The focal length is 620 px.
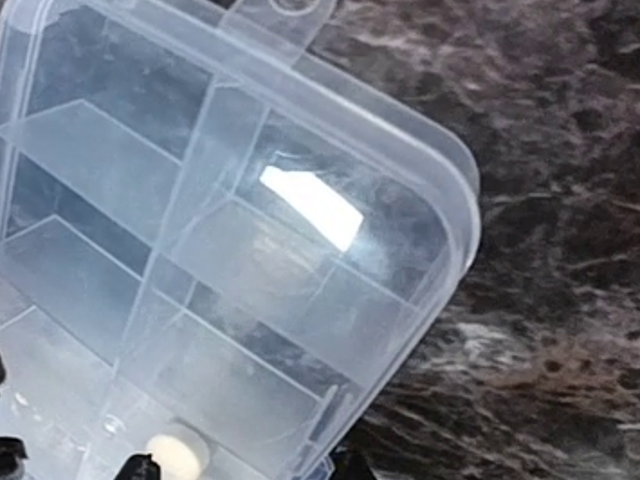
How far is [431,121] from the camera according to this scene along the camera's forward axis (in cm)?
7.6

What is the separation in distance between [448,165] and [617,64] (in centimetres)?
2.5

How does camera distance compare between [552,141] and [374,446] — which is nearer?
[552,141]

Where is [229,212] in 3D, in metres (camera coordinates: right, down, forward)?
(-0.014, -0.004, 0.093)

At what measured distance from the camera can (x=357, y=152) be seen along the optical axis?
0.08 meters

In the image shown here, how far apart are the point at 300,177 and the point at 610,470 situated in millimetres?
67

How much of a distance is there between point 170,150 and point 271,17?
1.09 inches

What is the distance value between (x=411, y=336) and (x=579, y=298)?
2.4 centimetres

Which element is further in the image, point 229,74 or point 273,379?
point 273,379

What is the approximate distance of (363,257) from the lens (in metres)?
0.09

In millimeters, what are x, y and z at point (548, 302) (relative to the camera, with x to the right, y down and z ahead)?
(31, 9, 80)

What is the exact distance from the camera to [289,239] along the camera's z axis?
9.0 centimetres

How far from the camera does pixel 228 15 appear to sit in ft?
0.26

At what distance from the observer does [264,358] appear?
0.10 metres

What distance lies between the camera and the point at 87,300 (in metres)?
0.11

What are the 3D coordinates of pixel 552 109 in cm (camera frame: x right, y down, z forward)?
(2.8, -1.5, 7.0)

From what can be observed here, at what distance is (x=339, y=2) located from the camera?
74 mm

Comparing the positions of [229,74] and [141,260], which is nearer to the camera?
[229,74]

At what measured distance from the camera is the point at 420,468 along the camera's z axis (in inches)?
3.96

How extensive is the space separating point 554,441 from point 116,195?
3.23 inches

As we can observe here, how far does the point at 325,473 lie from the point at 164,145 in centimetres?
6.0
